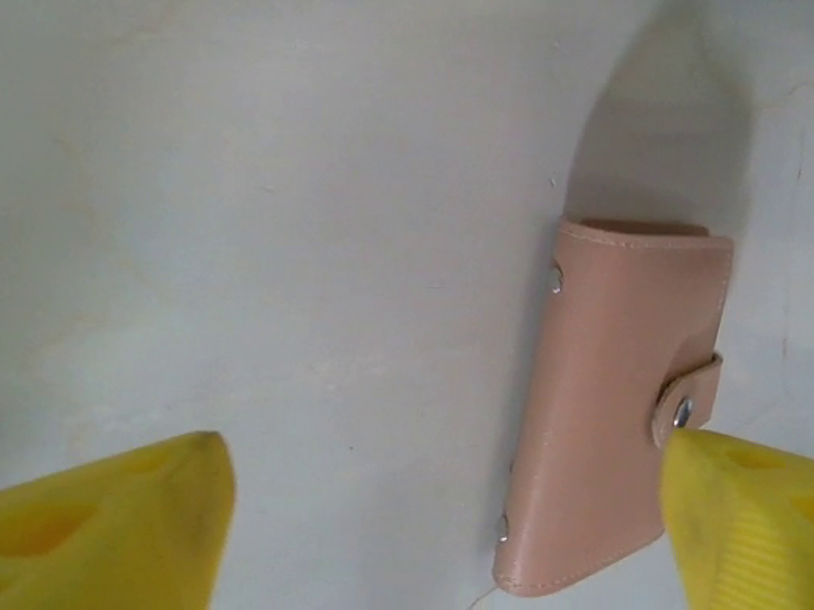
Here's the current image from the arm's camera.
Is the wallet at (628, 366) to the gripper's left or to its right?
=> From what I can see, right.
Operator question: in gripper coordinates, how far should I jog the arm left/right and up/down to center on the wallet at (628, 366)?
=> The gripper should go 5.2 cm to the right and 3.7 cm down.
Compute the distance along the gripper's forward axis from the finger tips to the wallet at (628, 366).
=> It's 7.1 cm.
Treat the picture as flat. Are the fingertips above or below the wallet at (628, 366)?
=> The fingertips appear below the wallet at (628, 366) in the picture.
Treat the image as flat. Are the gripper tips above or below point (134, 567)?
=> In the image, the gripper tips are above point (134, 567).
